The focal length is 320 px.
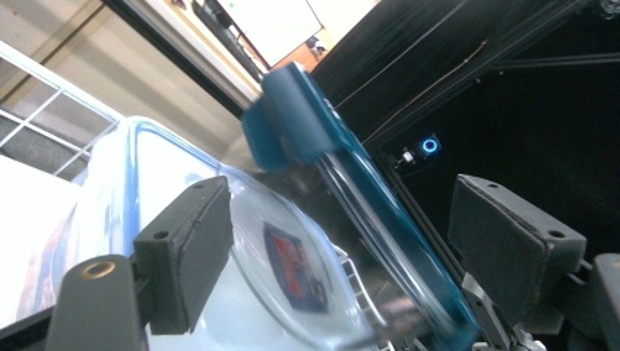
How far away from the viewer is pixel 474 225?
0.09 meters

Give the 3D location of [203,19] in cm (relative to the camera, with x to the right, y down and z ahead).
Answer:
(-43.2, -63.3, 128.0)

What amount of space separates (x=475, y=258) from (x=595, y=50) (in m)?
1.44

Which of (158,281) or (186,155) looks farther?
(186,155)

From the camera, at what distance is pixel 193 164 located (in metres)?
0.15

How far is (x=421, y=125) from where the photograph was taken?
4.322 feet

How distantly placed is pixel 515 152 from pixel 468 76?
33.3 cm

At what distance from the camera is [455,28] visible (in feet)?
3.70

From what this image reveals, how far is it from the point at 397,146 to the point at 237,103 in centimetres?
67.6

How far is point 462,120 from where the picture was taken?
1261 mm

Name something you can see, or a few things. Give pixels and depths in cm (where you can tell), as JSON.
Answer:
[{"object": "lid", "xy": [307, 139]}, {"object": "blue-rimmed box", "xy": [110, 182], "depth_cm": 11.0}]

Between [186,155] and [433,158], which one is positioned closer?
[186,155]

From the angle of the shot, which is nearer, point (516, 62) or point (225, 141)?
point (516, 62)

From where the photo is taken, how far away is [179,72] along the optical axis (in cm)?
126.0

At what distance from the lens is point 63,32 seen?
102.5cm

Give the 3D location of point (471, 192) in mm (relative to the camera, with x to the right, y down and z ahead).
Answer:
(46, 5, 90)

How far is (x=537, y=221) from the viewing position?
2.82 inches

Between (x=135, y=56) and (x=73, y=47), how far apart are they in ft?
0.60
